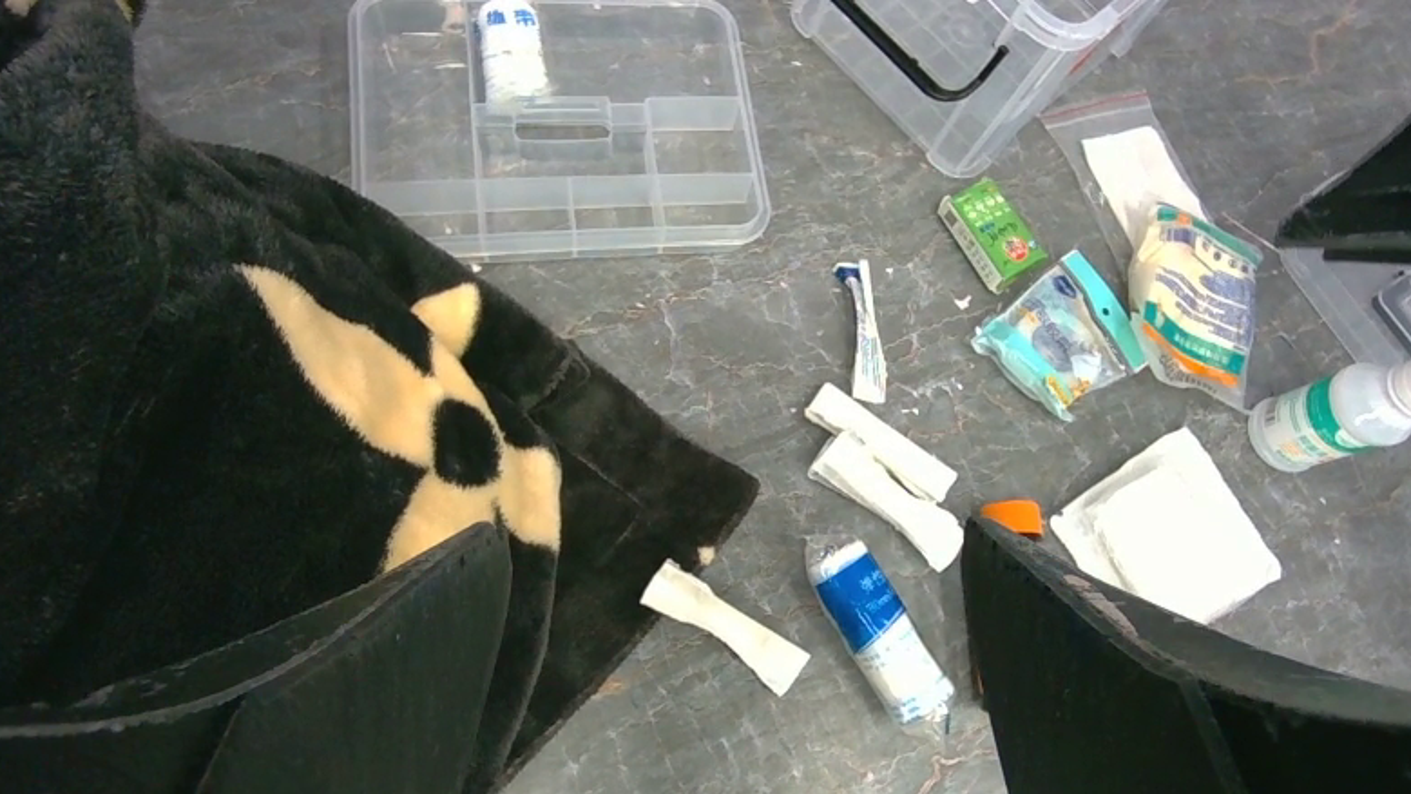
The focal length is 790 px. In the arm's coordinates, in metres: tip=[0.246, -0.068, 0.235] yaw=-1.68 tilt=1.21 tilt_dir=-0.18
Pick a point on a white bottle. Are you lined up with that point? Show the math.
White bottle: pixel (1355, 412)
Going straight down, the gripper lands at: (648, 628)
Offset right in the image: about 0.353 m
Offset up in the image: about 0.107 m
Image right, in the arm's axes = (cos(yaw), sin(yaw)) = (cos(-1.68), sin(-1.68)) = (-0.109, -0.994)
Image up, in the arm's axes = (-sin(yaw), cos(yaw)) = (0.994, -0.109)
Move = offset right * image right + offset up * image up = 0.353 * (-0.109, -0.994) + 0.107 * (0.994, -0.109) = (0.068, -0.363) m
New position = tip + move = (0.246, -0.068) + (0.068, -0.363) = (0.314, -0.431) m
Length of the move = sqrt(0.068^2 + (-0.363)^2) = 0.369 m
Lined up (within 0.02 m)? 0.369 >= 0.02, so no
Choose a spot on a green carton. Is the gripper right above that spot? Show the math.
Green carton: pixel (993, 236)
Going straight down, the gripper lands at: (648, 628)
Offset right in the image: about 0.186 m
Offset up in the image: about 0.217 m
Image right, in the arm's axes = (cos(yaw), sin(yaw)) = (cos(-1.68), sin(-1.68)) = (-0.109, -0.994)
Image up, in the arm's axes = (-sin(yaw), cos(yaw)) = (0.994, -0.109)
Move = offset right * image right + offset up * image up = 0.186 * (-0.109, -0.994) + 0.217 * (0.994, -0.109) = (0.195, -0.209) m
New position = tip + move = (0.246, -0.068) + (0.195, -0.209) = (0.441, -0.277) m
Length of the move = sqrt(0.195^2 + (-0.209)^2) = 0.286 m
Lined up (within 0.02 m)? 0.286 >= 0.02, so no
